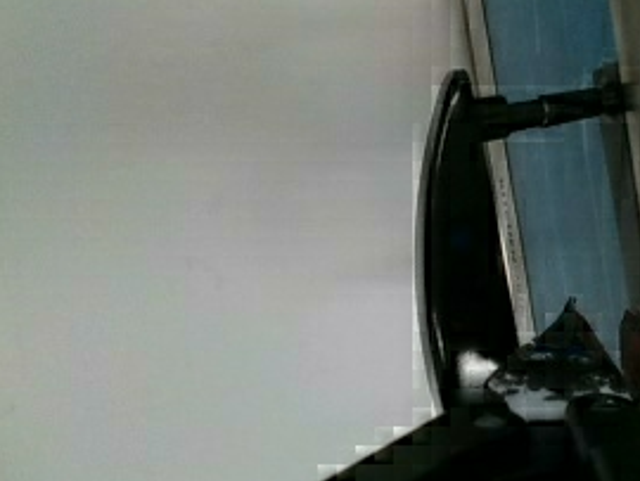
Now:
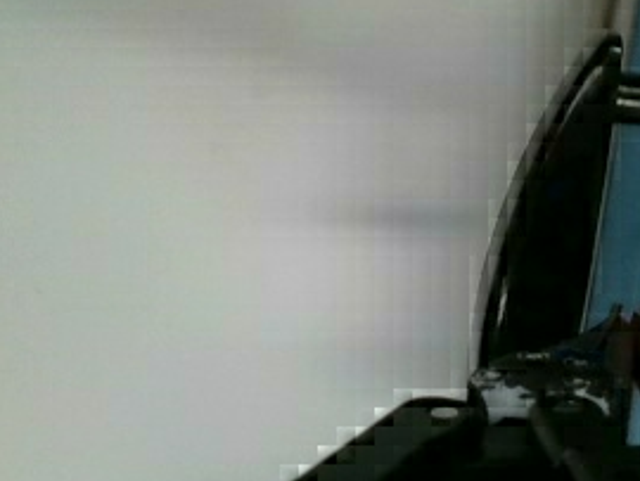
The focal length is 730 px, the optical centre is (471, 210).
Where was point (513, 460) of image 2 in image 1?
on the gripper
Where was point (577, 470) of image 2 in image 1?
on the gripper
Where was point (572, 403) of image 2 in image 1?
on the gripper
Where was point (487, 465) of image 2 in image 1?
on the gripper
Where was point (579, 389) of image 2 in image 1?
on the gripper
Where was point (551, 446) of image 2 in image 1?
on the gripper
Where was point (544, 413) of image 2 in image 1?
on the gripper
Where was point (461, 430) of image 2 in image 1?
on the gripper
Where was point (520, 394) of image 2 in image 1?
on the gripper
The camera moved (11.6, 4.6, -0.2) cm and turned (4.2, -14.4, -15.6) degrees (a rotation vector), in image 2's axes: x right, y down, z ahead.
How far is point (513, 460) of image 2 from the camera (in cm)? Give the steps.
Same point in image 1: it moves with the camera, so can't triangulate
Estimated depth ≈ 10.2 cm
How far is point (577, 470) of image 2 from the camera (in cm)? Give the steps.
Same point in image 1: it moves with the camera, so can't triangulate
Estimated depth ≈ 8.6 cm
